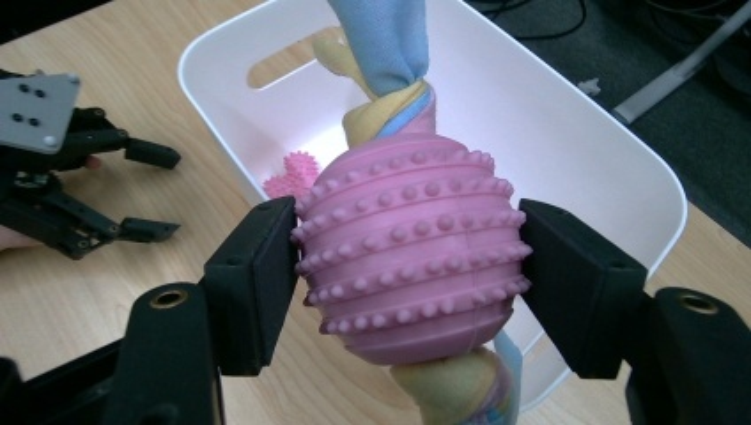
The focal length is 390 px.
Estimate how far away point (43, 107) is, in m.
0.224
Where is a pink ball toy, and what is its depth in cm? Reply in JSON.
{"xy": [415, 252], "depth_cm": 7.6}
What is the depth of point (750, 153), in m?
1.295
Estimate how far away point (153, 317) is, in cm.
6.1
